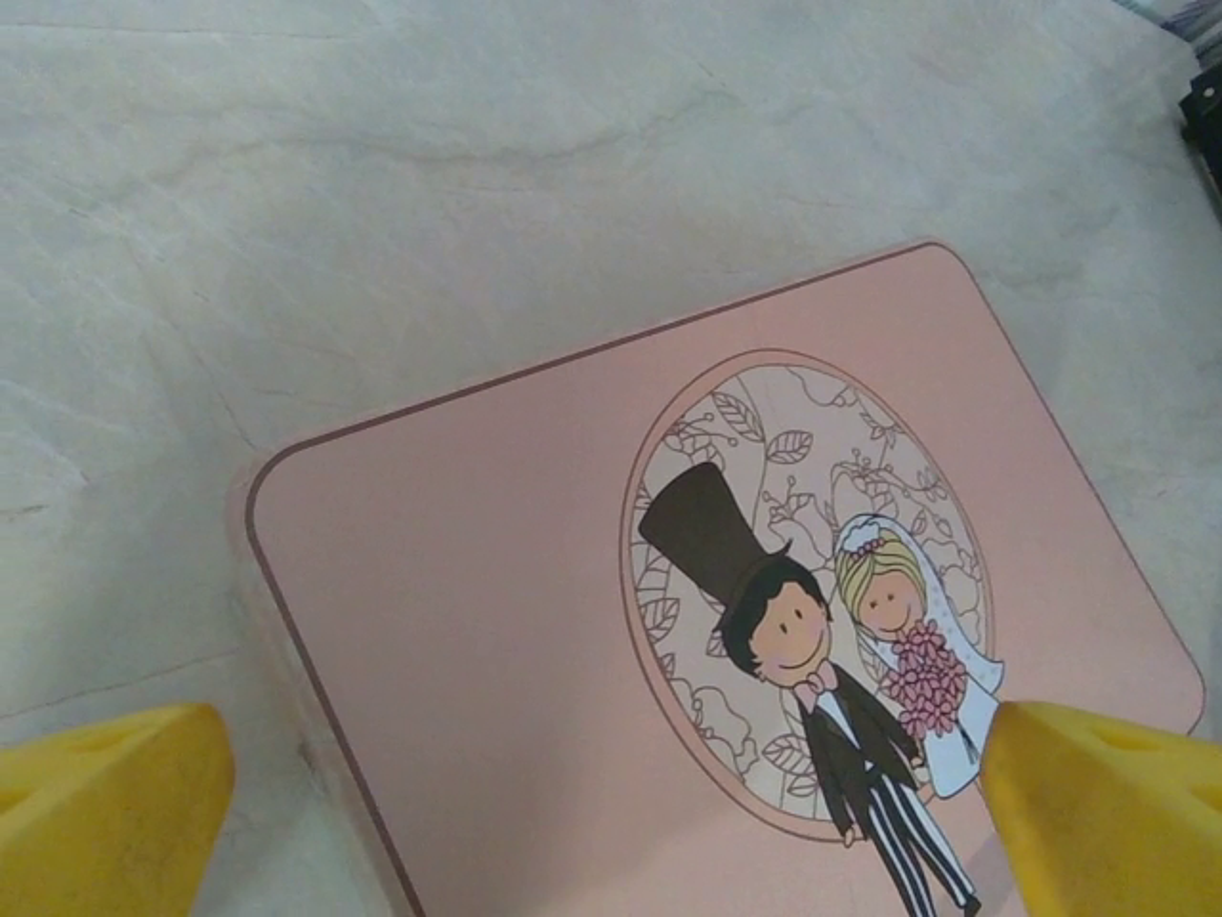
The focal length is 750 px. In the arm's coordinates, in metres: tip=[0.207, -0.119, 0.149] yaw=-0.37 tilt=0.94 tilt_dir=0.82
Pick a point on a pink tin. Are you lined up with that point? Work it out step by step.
Pink tin: at (476, 631)
Spot straight below the gripper: (477, 754)
Offset right in the image ≈ -0.002 m
Offset up in the image ≈ 0.022 m
Image right, in the arm's axes = (cos(yaw), sin(yaw)) = (cos(-0.37), sin(-0.37)) = (0.932, -0.362)
Image up, in the arm's axes = (-sin(yaw), cos(yaw)) = (0.362, 0.932)
Move = offset right × image right + offset up × image up = -0.002 × (0.932, -0.362) + 0.022 × (0.362, 0.932) = (0.006, 0.021) m
Target = tip + move = (0.207, -0.119) + (0.006, 0.021) = (0.213, -0.098) m
Length of the move = √(0.006² + 0.021²) = 0.022 m
Lined up (within 0.02 m)? 0.022 ≥ 0.02, so no
